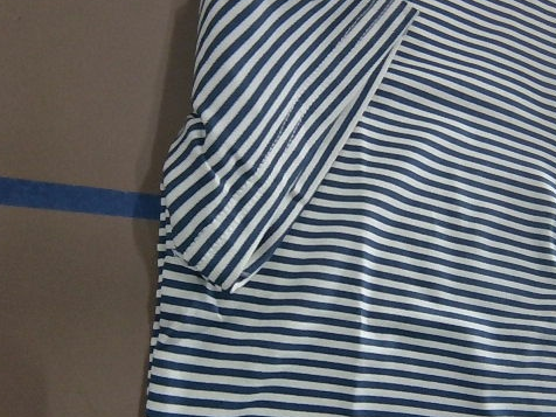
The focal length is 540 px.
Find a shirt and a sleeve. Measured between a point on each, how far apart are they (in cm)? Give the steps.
Shirt: pixel (418, 311), depth: about 25.3 cm
Sleeve: pixel (299, 40), depth: about 23.7 cm
Gap in the image plane: about 13.2 cm
Depth gap = 25.3 - 23.7 = 1.6 cm
Total distance = sqrt(gap in the image plane^2 + depth gap^2) = sqrt(13.2^2 + 1.6^2) = 13.3 cm
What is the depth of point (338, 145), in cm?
24.6
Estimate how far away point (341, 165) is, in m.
0.25
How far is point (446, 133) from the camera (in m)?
0.27
